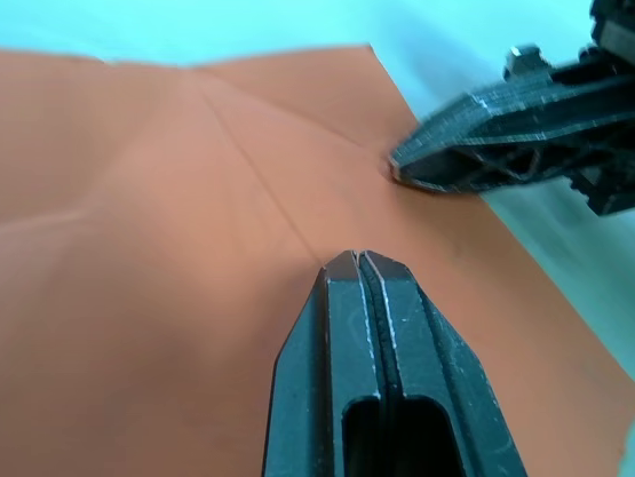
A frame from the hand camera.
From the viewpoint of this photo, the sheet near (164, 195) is 101 millimeters away.
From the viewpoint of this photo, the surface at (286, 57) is 143 millimeters away.
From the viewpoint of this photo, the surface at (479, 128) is 112 millimeters away.
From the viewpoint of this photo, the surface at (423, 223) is 129 millimeters away.
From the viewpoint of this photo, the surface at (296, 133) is 127 millimeters away.
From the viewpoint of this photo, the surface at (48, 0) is 122 millimeters away.
